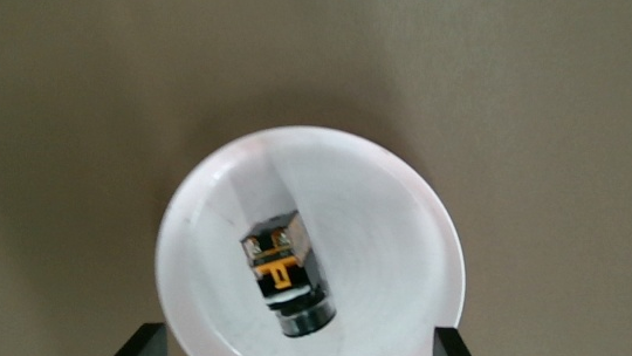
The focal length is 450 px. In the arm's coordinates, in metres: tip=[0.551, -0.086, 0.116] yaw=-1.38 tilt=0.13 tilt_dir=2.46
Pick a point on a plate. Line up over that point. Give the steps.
Plate: pixel (384, 240)
Going straight down, the gripper lands at: (332, 234)
Offset right in the image: about 0.031 m
Offset up in the image: about -0.003 m
Image right, in the arm's axes = (cos(yaw), sin(yaw)) = (cos(-1.38), sin(-1.38)) = (0.190, -0.982)
Image up, in the arm's axes = (-sin(yaw), cos(yaw)) = (0.982, 0.190)
Move = offset right * image right + offset up * image up = 0.031 * (0.190, -0.982) + (-0.003) * (0.982, 0.190) = (0.003, -0.031) m
Goal = tip + move = (0.551, -0.086) + (0.003, -0.031) = (0.554, -0.117) m
Distance to move = sqrt(0.003^2 + (-0.031)^2) = 0.031 m
Lined up already (within 0.02 m)? 0.031 >= 0.02, so no
